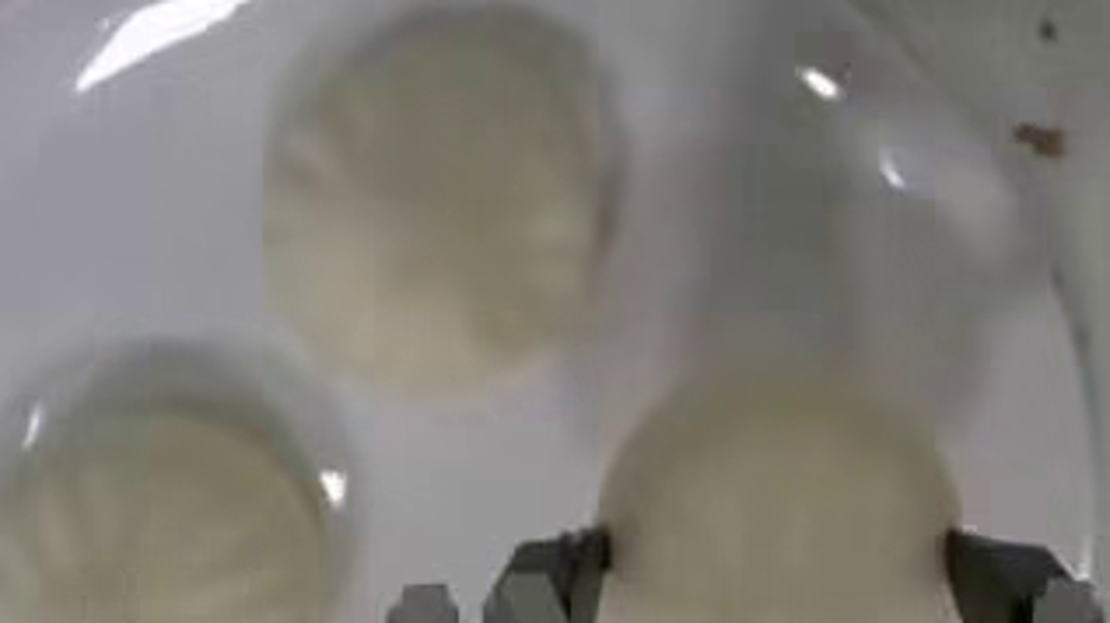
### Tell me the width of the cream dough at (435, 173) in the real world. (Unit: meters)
0.08m

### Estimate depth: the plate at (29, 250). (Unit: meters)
Maybe 0.27m.

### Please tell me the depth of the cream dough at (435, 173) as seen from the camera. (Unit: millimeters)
I'd say 264mm.

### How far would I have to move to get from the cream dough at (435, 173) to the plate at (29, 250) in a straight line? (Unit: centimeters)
My estimate is 10cm.

